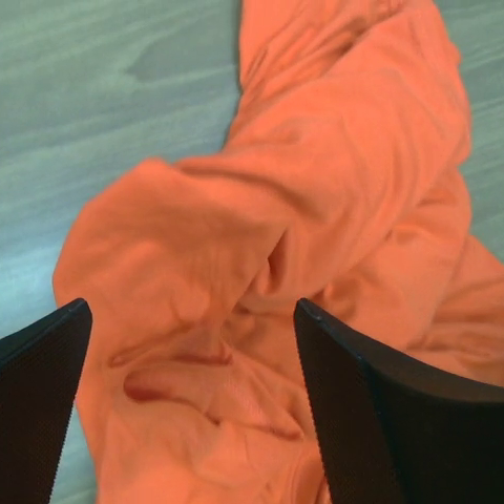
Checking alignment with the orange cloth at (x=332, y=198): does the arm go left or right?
right
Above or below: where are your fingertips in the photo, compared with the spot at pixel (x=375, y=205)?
below
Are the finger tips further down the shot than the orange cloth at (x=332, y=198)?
yes
